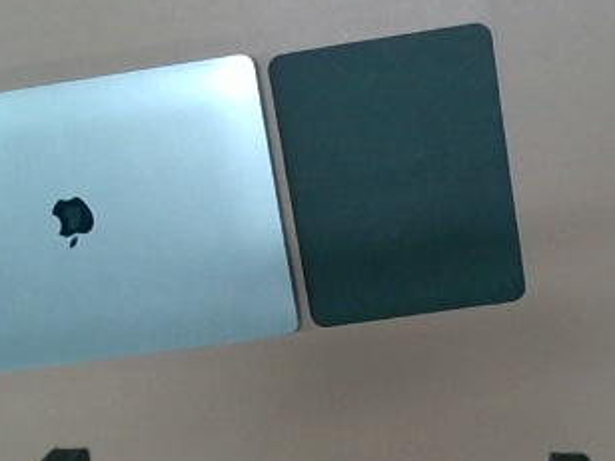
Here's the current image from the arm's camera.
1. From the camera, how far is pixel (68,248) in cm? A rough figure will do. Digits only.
60
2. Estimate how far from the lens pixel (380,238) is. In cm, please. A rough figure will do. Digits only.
57
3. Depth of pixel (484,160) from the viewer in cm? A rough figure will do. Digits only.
55
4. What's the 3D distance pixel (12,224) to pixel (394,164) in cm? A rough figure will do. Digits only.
29
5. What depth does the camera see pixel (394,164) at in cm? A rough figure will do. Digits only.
56
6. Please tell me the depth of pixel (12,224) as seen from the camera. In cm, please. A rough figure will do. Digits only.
60
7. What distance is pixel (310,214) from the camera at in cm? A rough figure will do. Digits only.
58
